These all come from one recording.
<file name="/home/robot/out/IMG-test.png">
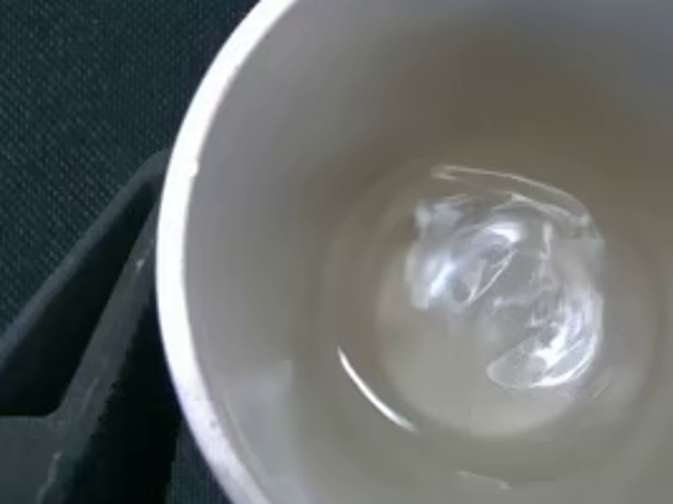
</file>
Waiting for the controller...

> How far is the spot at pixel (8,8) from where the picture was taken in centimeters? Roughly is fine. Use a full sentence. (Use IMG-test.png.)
The camera's distance to the spot at pixel (8,8) comes out to 20 centimeters.
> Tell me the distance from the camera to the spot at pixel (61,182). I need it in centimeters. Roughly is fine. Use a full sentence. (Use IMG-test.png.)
Measured from the camera, the spot at pixel (61,182) is 19 centimeters away.
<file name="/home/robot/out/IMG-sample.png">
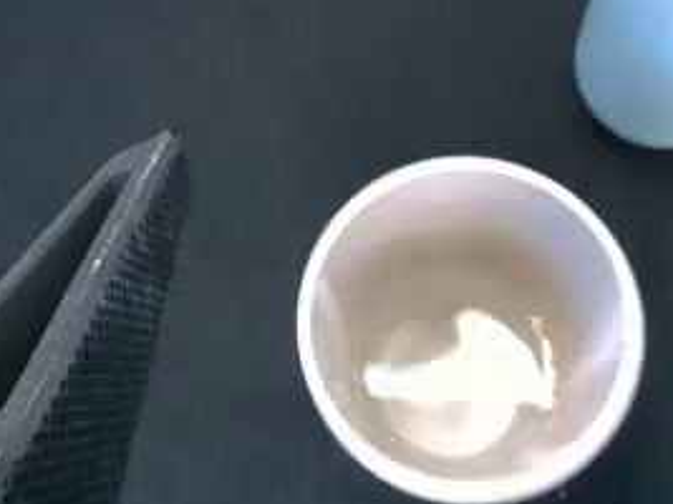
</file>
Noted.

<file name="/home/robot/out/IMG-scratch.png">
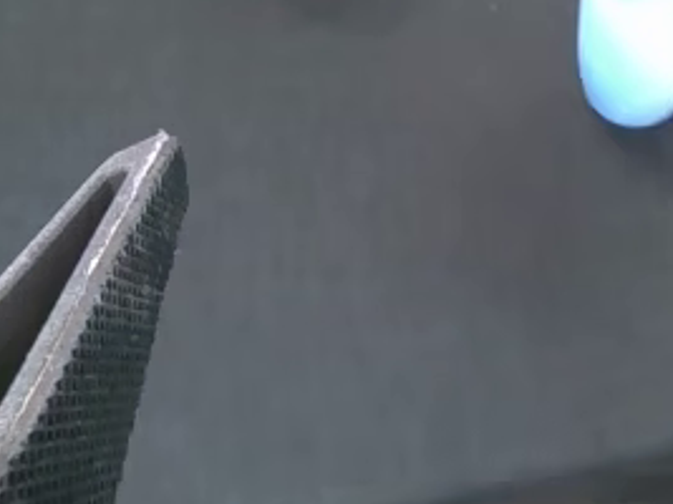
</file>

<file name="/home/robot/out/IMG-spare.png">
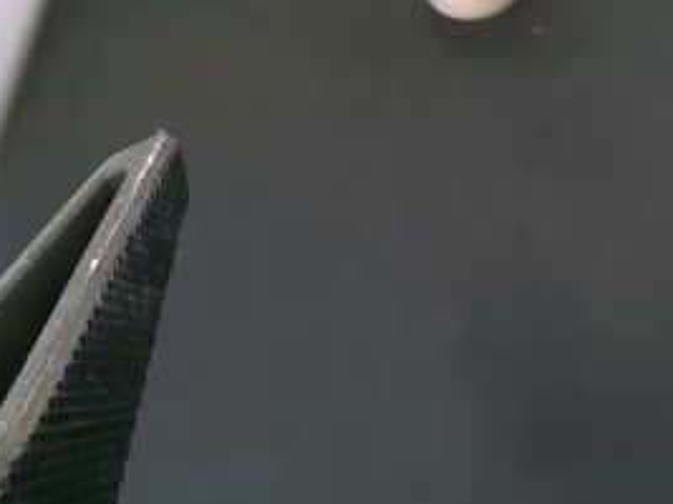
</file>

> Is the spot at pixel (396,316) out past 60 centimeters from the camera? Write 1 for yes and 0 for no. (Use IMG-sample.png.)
0
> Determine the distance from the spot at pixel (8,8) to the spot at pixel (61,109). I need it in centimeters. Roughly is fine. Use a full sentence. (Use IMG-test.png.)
A string stretched from the spot at pixel (8,8) to the spot at pixel (61,109) would measure 3 centimeters.
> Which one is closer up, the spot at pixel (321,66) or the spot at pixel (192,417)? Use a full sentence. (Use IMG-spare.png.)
Of the spot at pixel (321,66) and the spot at pixel (192,417), the lower depth value goes to the spot at pixel (192,417).
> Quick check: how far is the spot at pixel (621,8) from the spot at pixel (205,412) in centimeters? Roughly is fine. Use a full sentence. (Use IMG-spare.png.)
The spot at pixel (621,8) and the spot at pixel (205,412) sit about 29 centimeters from each other.
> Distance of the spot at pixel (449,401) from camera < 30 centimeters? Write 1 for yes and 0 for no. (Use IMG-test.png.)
1
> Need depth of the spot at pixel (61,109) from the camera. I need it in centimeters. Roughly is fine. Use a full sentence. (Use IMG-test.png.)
The z-distance from the camera to the spot at pixel (61,109) is 19 centimeters.
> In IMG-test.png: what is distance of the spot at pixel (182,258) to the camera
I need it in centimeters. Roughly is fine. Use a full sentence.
From where the picture was taken, the spot at pixel (182,258) is about 8 centimeters away.
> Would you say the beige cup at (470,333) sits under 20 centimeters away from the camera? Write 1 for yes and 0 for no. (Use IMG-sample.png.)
0
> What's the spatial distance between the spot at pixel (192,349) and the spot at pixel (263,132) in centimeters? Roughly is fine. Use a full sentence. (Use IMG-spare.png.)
The actual distance between the spot at pixel (192,349) and the spot at pixel (263,132) is close to 12 centimeters.
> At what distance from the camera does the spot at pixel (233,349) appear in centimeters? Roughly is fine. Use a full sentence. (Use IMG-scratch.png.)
The scene depth at the spot at pixel (233,349) is 40 centimeters.
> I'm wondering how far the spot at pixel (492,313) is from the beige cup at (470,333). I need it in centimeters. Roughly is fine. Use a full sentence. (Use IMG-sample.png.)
The direct distance between the beige cup at (470,333) and the spot at pixel (492,313) works out to 1 centimeter.
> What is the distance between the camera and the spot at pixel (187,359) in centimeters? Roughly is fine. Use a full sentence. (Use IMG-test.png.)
From the lens, the spot at pixel (187,359) is about 8 centimeters away.
